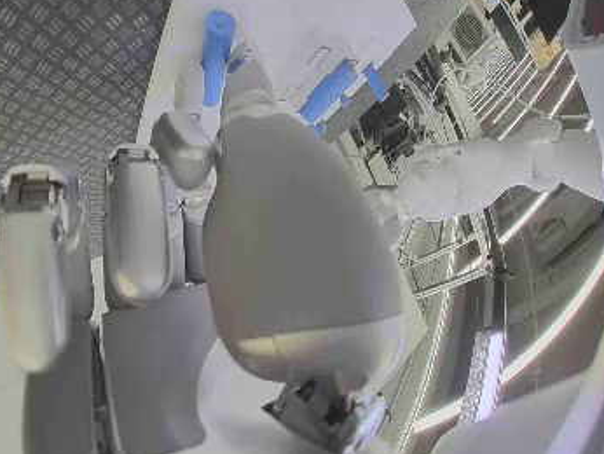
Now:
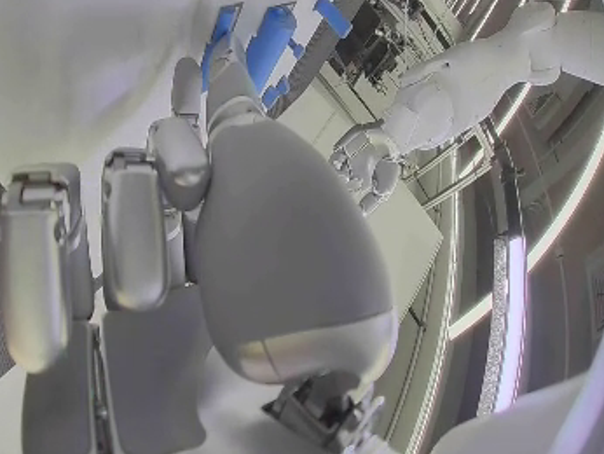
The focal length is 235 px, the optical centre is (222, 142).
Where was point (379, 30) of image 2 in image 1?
[403, 114]
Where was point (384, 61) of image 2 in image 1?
[403, 146]
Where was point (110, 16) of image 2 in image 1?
[270, 20]
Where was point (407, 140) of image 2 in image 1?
[415, 207]
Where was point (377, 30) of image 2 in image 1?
[402, 114]
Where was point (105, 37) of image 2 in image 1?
[261, 30]
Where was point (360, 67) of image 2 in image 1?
[378, 145]
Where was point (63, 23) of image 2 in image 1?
[252, 9]
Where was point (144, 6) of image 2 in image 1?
[285, 23]
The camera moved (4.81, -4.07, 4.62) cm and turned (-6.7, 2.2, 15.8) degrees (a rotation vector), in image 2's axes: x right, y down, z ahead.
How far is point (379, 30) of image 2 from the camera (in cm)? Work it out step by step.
Match in image 1: (403, 114)
Lens distortion: too large to triangulate
Depth by eye ≈ 133.6 cm
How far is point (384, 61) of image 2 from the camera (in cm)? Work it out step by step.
Match in image 1: (403, 146)
Lens distortion: too large to triangulate
Depth by eye ≈ 151.6 cm
